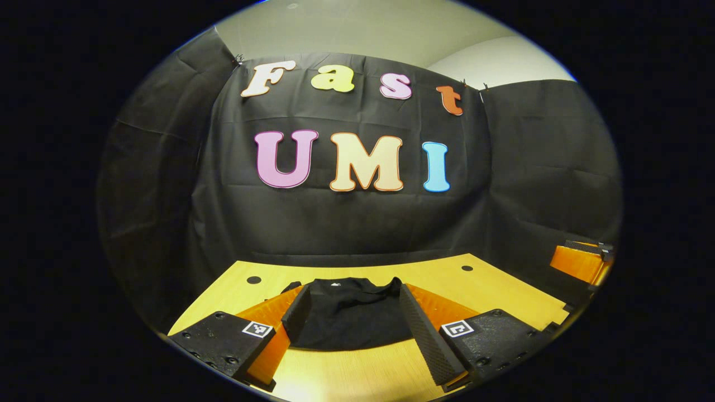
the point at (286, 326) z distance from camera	0.069 m
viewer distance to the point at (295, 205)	0.732 m
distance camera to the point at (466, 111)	0.775 m
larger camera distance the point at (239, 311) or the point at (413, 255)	the point at (413, 255)
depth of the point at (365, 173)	0.756 m
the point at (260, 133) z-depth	0.684 m
